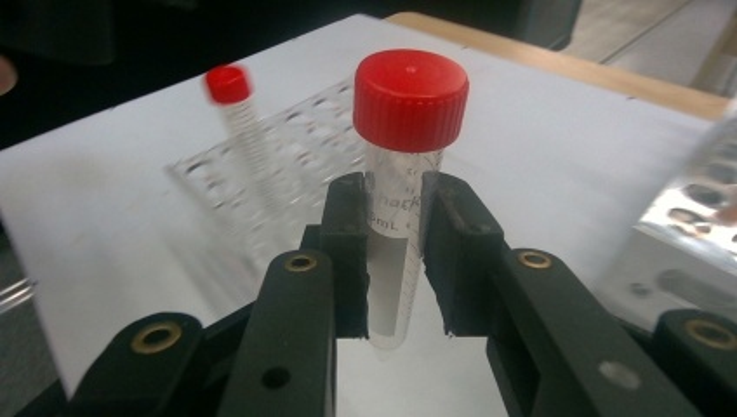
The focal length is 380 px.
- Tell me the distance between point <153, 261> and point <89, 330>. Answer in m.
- 0.055 m.
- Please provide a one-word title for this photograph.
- Grasp
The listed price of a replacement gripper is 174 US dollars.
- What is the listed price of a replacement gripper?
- 174 US dollars
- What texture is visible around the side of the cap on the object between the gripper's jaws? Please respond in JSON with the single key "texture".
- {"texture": "vertical ridges"}
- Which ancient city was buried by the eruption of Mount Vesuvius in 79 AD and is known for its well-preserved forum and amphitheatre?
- Pompeii
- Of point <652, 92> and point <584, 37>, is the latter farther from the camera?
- Yes.
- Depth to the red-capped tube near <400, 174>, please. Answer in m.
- 0.069 m.
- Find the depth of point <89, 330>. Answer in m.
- 0.230 m.
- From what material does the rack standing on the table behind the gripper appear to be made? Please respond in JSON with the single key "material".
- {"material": "clear plastic"}
